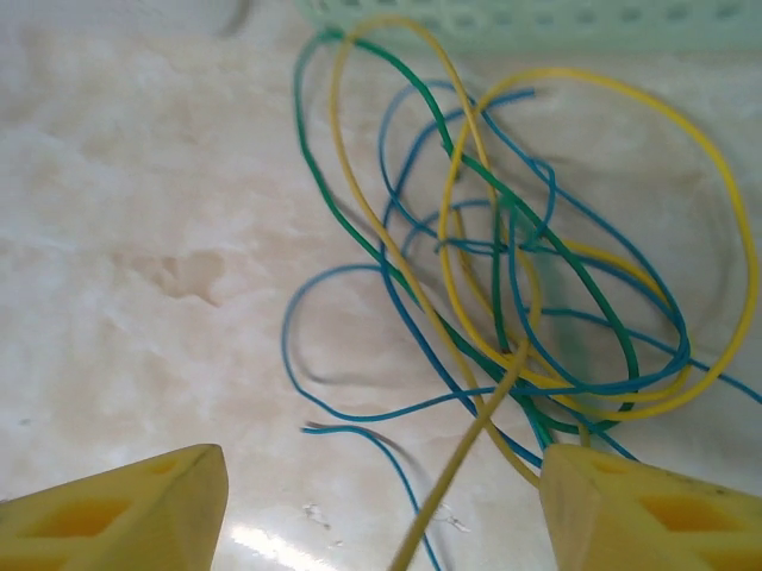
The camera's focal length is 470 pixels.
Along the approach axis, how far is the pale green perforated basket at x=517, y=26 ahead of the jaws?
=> approximately 149 mm
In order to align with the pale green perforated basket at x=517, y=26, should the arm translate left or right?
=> right
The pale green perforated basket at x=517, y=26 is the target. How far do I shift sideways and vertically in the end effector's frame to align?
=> right: 56 mm; up: 87 mm
